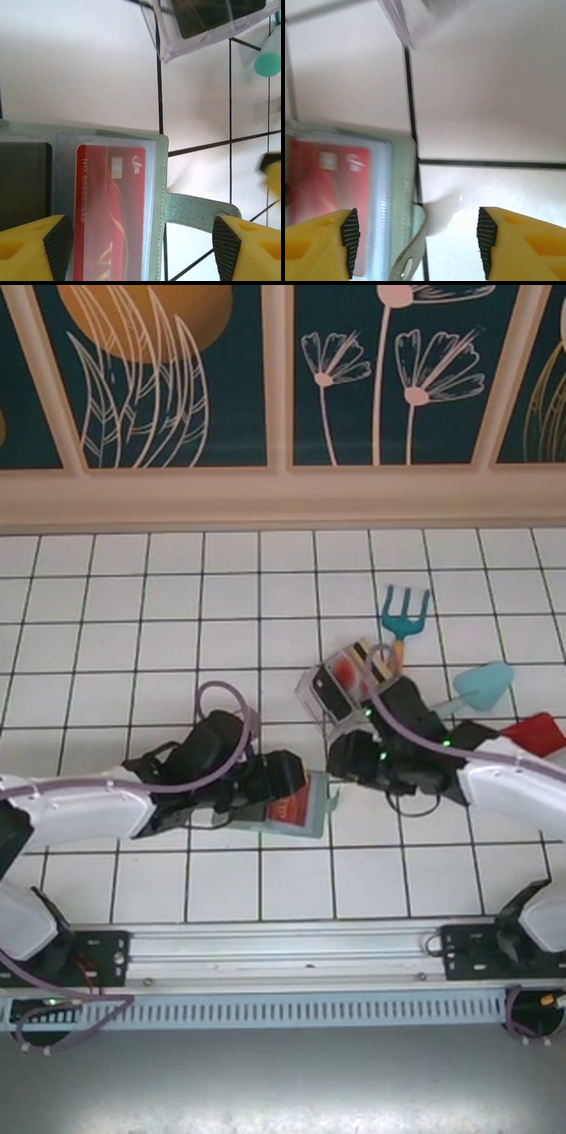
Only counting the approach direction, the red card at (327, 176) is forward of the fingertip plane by 2.9 inches.
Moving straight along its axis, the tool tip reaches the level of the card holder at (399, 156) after 2.4 inches.
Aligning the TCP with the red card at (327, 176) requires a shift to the left.
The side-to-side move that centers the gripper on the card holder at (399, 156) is 0.4 inches to the left.
